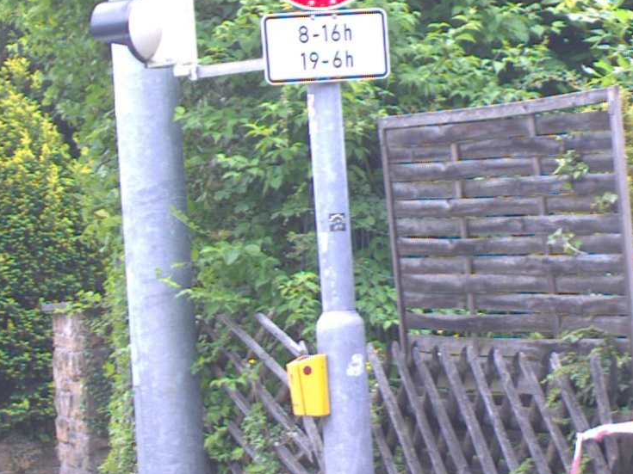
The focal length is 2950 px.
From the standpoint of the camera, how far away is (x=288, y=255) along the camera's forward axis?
445 inches

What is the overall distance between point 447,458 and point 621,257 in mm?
1425

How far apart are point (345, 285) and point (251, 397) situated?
692 millimetres

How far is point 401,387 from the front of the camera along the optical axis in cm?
1017

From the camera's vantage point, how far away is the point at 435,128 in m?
11.3

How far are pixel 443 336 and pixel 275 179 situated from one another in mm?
1309

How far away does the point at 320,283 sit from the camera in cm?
1075

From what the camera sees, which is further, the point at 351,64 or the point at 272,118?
the point at 272,118

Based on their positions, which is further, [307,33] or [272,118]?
[272,118]

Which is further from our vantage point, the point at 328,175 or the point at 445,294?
the point at 328,175

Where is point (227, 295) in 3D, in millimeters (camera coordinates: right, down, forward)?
(-338, 221, 11228)

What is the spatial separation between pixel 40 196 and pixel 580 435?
1236 cm

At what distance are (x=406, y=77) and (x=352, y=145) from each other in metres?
1.87

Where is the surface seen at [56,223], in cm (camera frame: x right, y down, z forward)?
(-183, -10, 2068)

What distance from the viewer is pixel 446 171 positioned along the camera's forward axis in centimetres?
988

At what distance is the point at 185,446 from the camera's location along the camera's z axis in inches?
443

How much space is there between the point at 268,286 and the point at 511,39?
55.6 inches

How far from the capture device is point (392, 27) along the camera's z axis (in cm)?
1151

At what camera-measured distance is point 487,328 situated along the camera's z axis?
1124cm

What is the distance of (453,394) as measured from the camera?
383 inches

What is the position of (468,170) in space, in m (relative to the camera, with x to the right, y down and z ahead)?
(0.50, -0.22, 9.68)
